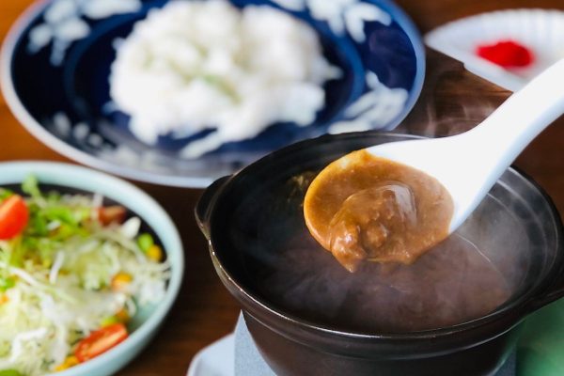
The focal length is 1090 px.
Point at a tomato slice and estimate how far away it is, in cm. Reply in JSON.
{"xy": [101, 341], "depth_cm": 55.5}
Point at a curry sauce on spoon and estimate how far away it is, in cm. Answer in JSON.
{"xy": [375, 211], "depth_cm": 43.6}
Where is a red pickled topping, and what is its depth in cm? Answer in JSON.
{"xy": [506, 54], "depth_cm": 74.2}
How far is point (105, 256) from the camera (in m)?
0.60
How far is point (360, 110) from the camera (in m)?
0.70
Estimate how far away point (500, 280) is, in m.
0.44
